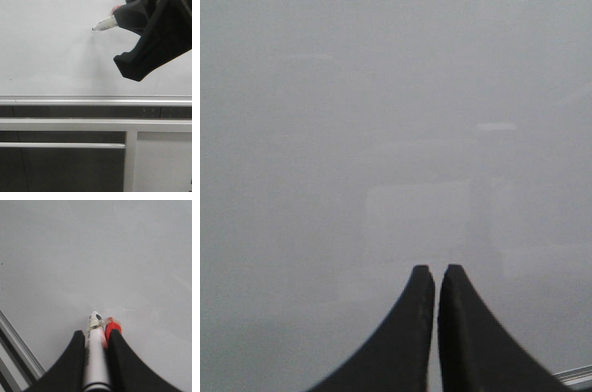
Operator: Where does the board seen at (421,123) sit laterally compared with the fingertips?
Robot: Close to 0.8 centimetres left.
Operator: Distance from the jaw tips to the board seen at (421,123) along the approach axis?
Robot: That'd be 15.4 centimetres.
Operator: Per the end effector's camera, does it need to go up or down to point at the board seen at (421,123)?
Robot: Needs to go up.
